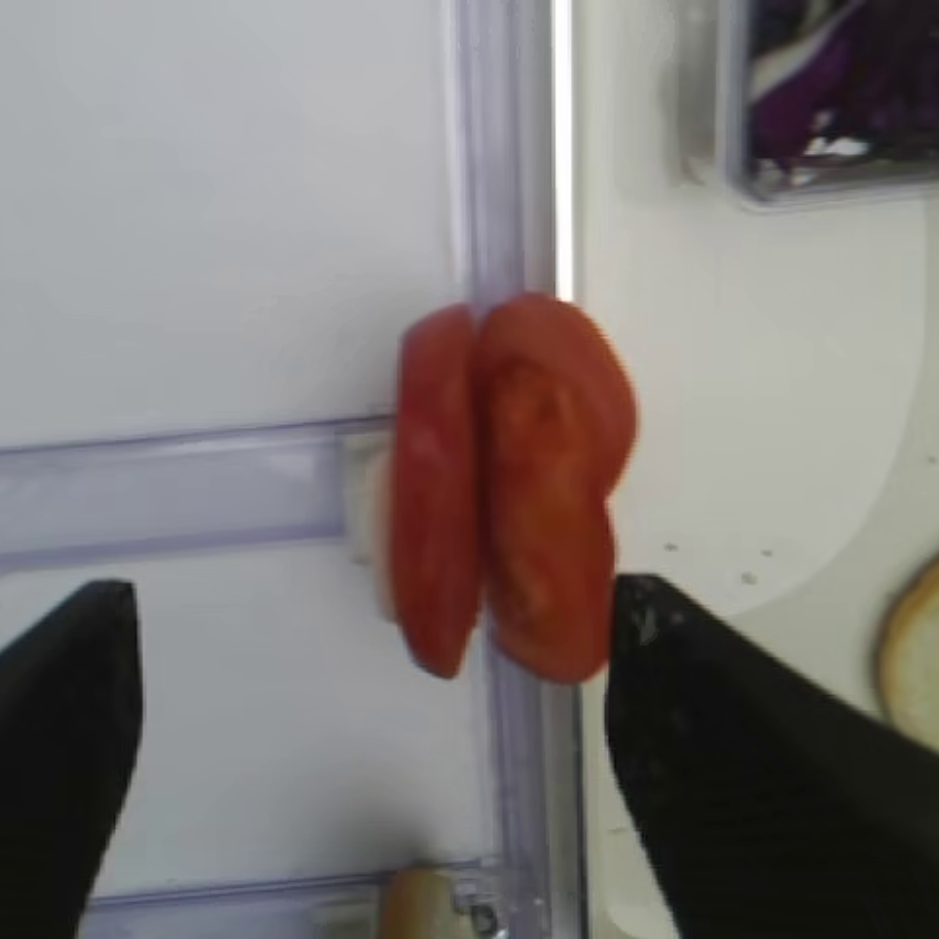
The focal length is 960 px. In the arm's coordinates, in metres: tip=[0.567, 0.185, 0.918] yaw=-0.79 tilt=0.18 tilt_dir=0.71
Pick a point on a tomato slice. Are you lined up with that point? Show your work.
Tomato slice: pixel (433, 538)
Going straight down, the gripper lands at: (363, 467)
Offset right in the image ≈ 0.014 m
Offset up in the image ≈ -0.011 m
Image right, in the arm's axes = (cos(yaw), sin(yaw)) = (cos(-0.79), sin(-0.79)) = (0.704, -0.710)
Image up, in the arm's axes = (-sin(yaw), cos(yaw)) = (0.710, 0.704)
Move = offset right · image right + offset up · image up = 0.014 · (0.704, -0.710) + (-0.011) · (0.710, 0.704) = (0.002, -0.018) m
Target = tip + move = (0.567, 0.185) + (0.002, -0.018) = (0.569, 0.167) m
Distance to move = √(0.002² + (-0.018)²) = 0.018 m
Lined up (within 0.02 m)? 0.018 < 0.02, so yes
